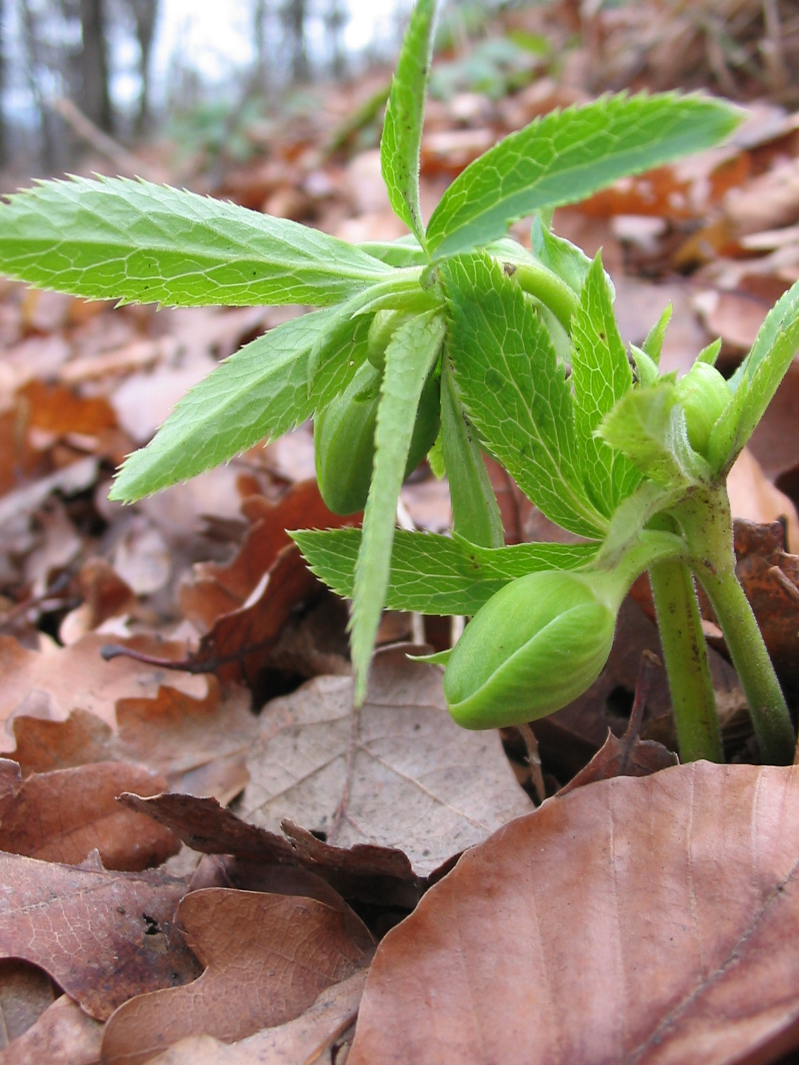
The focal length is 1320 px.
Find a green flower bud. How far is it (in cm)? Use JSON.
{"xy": [530, 649], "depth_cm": 13.1}
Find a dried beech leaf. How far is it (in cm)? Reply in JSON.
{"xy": [381, 767], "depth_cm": 18.4}
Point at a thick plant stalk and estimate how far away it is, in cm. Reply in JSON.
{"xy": [685, 663], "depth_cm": 15.4}
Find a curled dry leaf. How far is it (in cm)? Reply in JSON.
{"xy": [287, 848], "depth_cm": 16.2}
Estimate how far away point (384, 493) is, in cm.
12.8
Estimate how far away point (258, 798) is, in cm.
18.4
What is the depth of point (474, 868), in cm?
14.4
